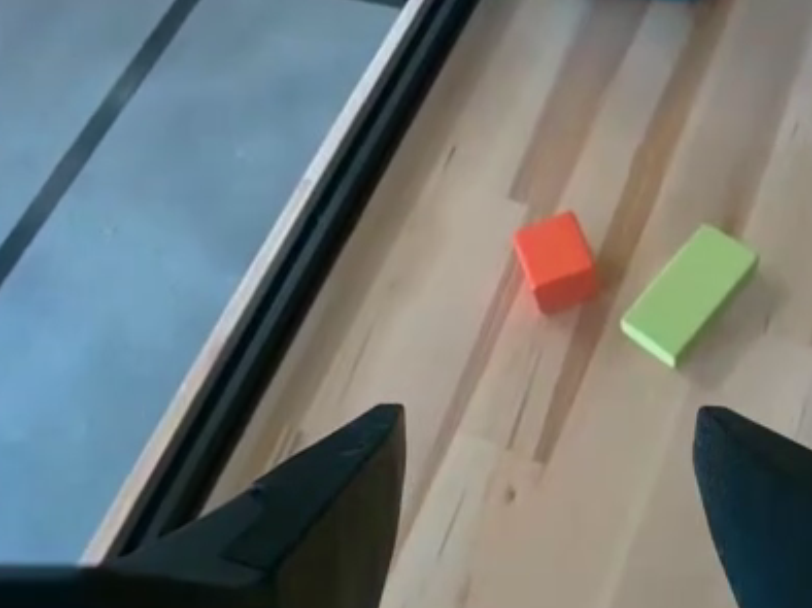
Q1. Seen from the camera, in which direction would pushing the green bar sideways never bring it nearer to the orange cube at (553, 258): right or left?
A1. right

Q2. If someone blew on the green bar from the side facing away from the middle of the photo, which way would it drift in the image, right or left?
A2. left

